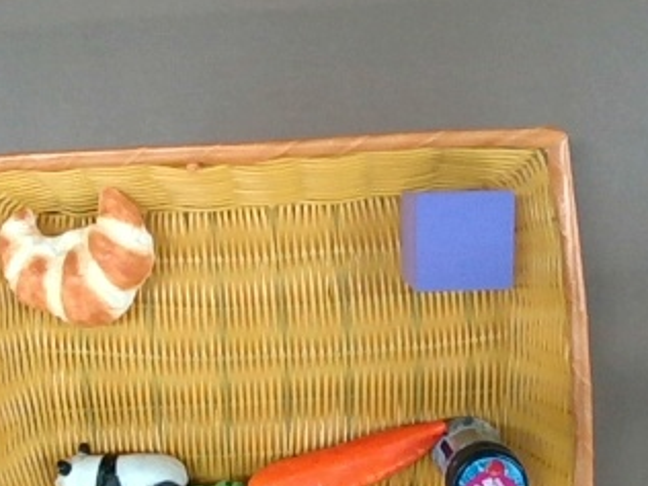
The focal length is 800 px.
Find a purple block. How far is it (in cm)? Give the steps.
Position in the image: (458, 234)
Edge pixels: (400, 240), (515, 240)
Size in pixels = 515 − 400 = 115 px
Real size ≈ 7.1 cm
Depth = focal length × real size ÷ size in pixels = 800 × 7.1 ÷ 115 = 49.4 cm
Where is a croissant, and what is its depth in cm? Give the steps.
Position in the image: (81, 275)
Edge pixels: (7, 281), (152, 243)
Size in pixels = √((152 − 7)² + (281 − 243)²) = 150 px
Real size ≈ 9.7 cm
Depth = focal length × real size ÷ size in pixels = 800 × 9.7 ÷ 150 = 51.7 cm
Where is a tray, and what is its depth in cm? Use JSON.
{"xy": [275, 337], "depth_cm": 55.5}
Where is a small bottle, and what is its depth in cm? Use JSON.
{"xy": [487, 478], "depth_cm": 47.8}
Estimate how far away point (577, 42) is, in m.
0.541
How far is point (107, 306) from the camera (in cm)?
51.1
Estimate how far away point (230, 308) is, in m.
0.553
